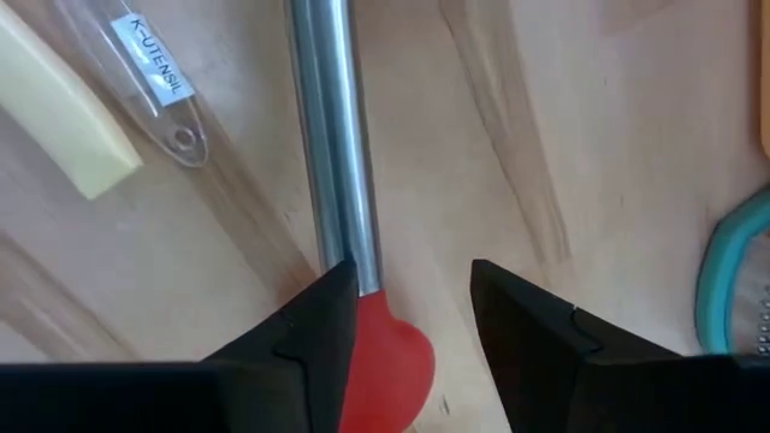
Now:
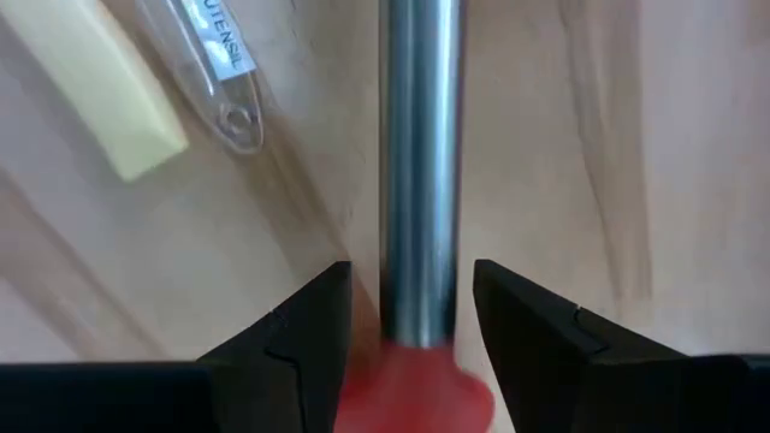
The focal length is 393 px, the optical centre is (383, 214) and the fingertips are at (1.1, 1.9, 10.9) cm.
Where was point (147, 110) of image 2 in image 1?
[103, 139]
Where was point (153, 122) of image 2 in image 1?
[110, 148]
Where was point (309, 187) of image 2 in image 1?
[255, 190]
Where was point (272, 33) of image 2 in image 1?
[205, 62]
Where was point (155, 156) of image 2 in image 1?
[114, 176]
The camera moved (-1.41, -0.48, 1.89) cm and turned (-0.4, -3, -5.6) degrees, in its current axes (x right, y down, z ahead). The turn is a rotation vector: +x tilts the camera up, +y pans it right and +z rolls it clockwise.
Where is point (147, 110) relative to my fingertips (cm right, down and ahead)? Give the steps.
Same point in image 1: (103, 139)
Lens distortion: small
Corrected for the turn = (103, 139) rotated by (0.4, 3, 5.6) degrees = (141, 114)
Shift in x = 141 - 147 = -6 px, too small to triangulate
Depth by eye: about 9.3 cm
Right of the camera = (x - centre x) * depth / focal length = (147 - 383) * 9.3 / 393 = -5.6 cm
Down from the camera = (y - centre y) * depth / focal length = (110 - 214) * 9.3 / 393 = -2.5 cm
Offset = (right, down, depth) - fingertips = (-5.6, -2.5, 9.3) - (1.1, 1.9, 10.9) = (-6.7, -4.4, -1.6) cm
Between the fingers? no
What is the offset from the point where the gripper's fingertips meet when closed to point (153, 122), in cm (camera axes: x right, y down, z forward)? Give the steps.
Same point in image 1: (110, 148)
Lens distortion: small
Corrected for the turn = (110, 148) rotated by (0.4, 3, 5.6) degrees = (147, 123)
Shift in x = 147 - 153 = -6 px, too small to triangulate
Depth by eye: about 9.3 cm
Right of the camera = (x - centre x) * depth / focal length = (153 - 383) * 9.3 / 393 = -5.4 cm
Down from the camera = (y - centre y) * depth / focal length = (122 - 214) * 9.3 / 393 = -2.2 cm
Offset = (right, down, depth) - fingertips = (-5.4, -2.2, 9.3) - (1.1, 1.9, 10.9) = (-6.5, -4.1, -1.6) cm
Between the fingers? no
